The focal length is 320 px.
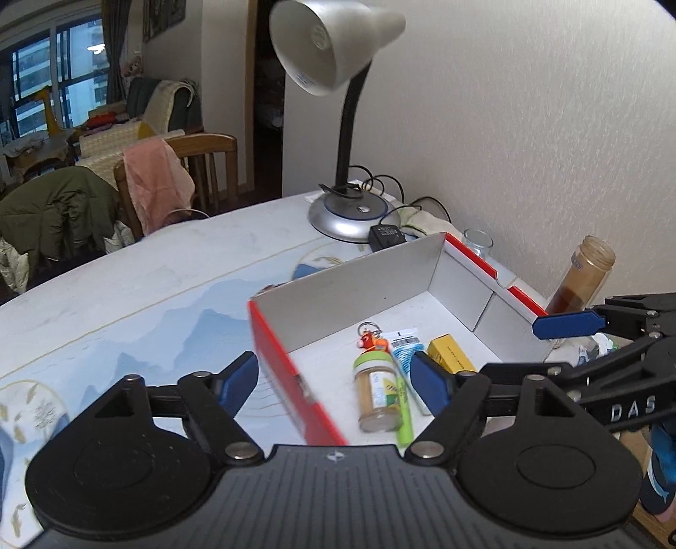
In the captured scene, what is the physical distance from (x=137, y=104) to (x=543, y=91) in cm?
355.2

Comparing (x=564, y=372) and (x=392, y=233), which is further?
(x=392, y=233)

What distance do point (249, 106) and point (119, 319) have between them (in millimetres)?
1925

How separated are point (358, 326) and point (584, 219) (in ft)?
1.52

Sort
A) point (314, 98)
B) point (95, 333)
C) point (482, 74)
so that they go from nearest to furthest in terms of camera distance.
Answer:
point (95, 333), point (482, 74), point (314, 98)

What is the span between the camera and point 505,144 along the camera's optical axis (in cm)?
51.2

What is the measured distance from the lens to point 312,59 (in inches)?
13.59

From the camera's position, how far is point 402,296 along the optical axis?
17.60 inches

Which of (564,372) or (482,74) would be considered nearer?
(564,372)

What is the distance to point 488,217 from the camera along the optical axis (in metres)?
0.61

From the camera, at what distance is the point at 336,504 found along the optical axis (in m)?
0.04

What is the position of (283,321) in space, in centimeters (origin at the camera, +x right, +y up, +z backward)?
(-5.4, -4.3, -33.3)

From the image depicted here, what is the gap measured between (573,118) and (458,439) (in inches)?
23.42

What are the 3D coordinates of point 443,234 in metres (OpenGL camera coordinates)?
(0.148, 0.064, -0.410)

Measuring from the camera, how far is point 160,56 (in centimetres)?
206.2

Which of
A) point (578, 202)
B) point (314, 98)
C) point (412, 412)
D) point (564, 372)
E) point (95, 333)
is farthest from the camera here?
point (314, 98)

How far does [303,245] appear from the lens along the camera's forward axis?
1.783 ft

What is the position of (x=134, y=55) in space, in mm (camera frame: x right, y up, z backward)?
(-2653, 2999, -2741)

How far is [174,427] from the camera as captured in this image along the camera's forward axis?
0.28 metres

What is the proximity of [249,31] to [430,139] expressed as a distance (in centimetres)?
166.6

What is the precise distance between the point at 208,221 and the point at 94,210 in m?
0.67

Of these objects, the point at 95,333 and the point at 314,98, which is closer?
the point at 95,333

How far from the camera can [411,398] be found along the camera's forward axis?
33.6 centimetres
